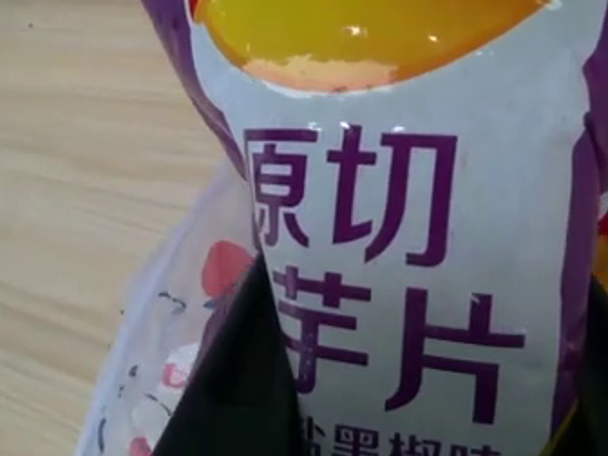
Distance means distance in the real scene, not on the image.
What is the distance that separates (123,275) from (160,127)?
102 mm

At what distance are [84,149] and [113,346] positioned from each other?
0.487 feet

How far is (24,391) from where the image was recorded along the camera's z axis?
0.359 metres

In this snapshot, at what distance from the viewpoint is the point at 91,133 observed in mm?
421

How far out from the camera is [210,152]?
1.222 feet

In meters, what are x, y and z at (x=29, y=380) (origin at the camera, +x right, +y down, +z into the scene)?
(-0.160, 0.090, 0.361)

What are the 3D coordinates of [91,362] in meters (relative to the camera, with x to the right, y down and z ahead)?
(-0.121, 0.077, 0.348)

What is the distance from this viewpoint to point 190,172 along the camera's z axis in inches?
14.72

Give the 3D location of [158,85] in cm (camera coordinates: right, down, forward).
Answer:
(-9.8, -9.6, 41.5)

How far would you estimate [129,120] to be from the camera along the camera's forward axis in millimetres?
412

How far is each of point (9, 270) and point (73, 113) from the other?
0.118 m

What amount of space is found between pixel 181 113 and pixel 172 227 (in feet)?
0.268

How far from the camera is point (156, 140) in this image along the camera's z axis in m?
0.396

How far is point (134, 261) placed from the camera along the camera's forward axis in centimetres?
36.4

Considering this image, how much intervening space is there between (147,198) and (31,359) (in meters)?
0.118

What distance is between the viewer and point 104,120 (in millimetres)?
421

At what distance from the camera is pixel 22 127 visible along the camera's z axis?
0.451 metres
